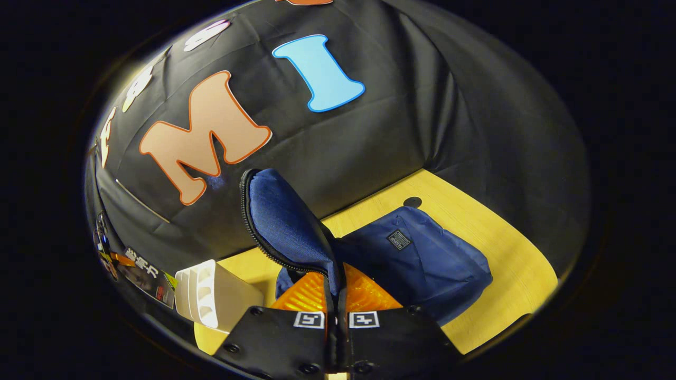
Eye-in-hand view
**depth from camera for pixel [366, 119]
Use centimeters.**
From the viewpoint of this photo, pixel [366, 119] is 38.4 centimetres away.

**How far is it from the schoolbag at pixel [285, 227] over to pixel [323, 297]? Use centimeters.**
Straight-line distance, the schoolbag at pixel [285, 227] to pixel [323, 297]: 5.6 centimetres.

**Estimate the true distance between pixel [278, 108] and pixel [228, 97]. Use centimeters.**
The estimated distance from pixel [228, 97] to pixel [278, 108] is 13.4 centimetres.

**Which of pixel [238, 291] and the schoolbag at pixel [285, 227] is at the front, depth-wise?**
Looking at pixel [238, 291] and the schoolbag at pixel [285, 227], what sits nearer the lens is the schoolbag at pixel [285, 227].

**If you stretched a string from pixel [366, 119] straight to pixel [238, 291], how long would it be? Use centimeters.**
The vector from pixel [366, 119] to pixel [238, 291] has a length of 58.2 centimetres.

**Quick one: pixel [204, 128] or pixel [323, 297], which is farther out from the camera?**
Depth comparison of pixel [323, 297] and pixel [204, 128]: the farther is pixel [204, 128].

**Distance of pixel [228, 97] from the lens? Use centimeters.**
Seen from the camera, pixel [228, 97] lies at a depth of 26.3 centimetres.

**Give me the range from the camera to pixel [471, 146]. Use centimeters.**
The range from the camera to pixel [471, 146] is 41.0 centimetres.

